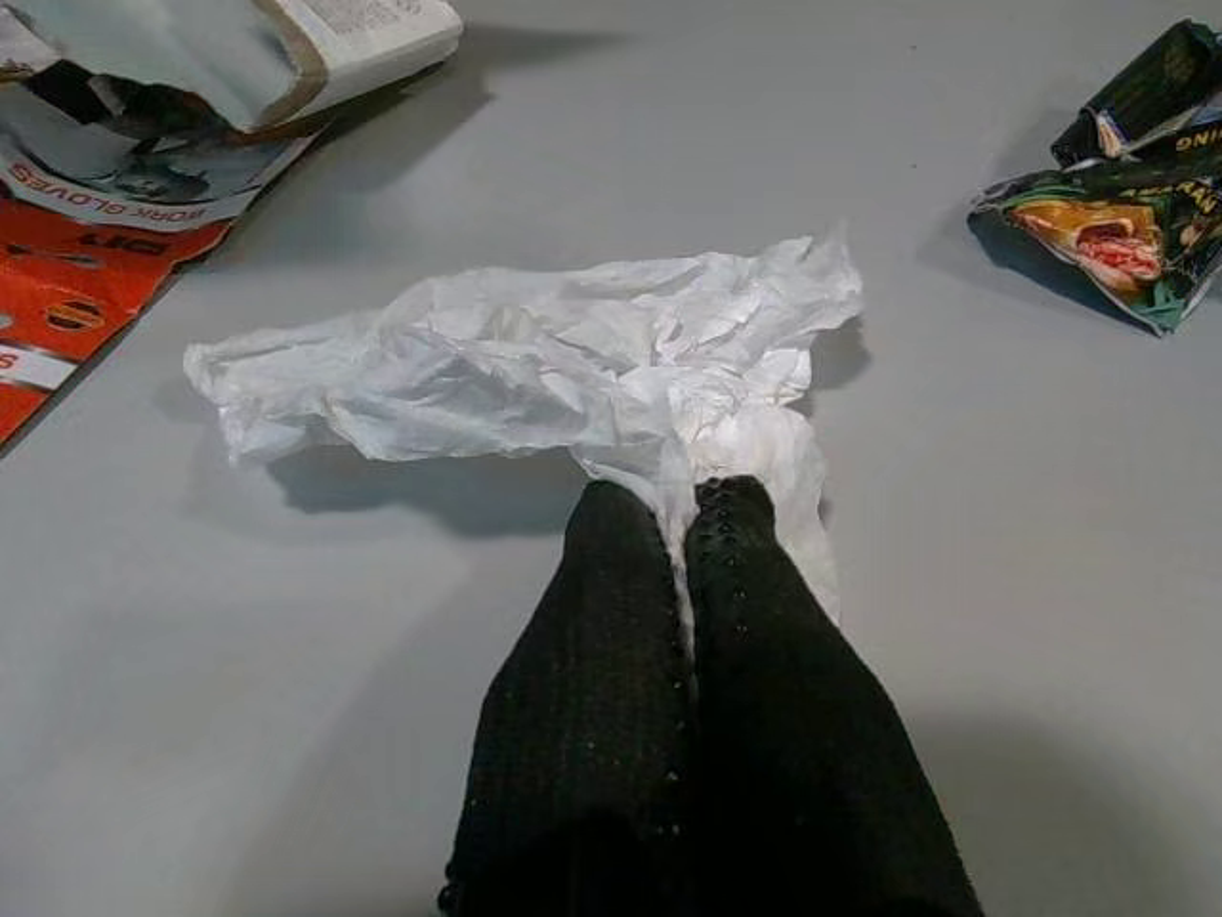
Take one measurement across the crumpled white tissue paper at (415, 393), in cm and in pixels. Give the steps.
True size ≈ 9.2 cm
Endpoints: (192, 382), (800, 414)
Size in the image = √((800 − 192)² + (414 − 382)²) = 609 px
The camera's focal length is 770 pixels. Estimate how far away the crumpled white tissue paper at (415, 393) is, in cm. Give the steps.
Depth = focal length × true size ÷ size in the image = 770 × 9.2 ÷ 609 = 11.6 cm
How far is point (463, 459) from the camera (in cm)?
11.0
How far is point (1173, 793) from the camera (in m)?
0.084
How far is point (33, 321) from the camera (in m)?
0.128
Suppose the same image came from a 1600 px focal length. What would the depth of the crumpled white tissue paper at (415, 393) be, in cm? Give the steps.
Depth = focal length × true size ÷ size in the image = 1600 × 9.2 ÷ 609 = 24.2 cm
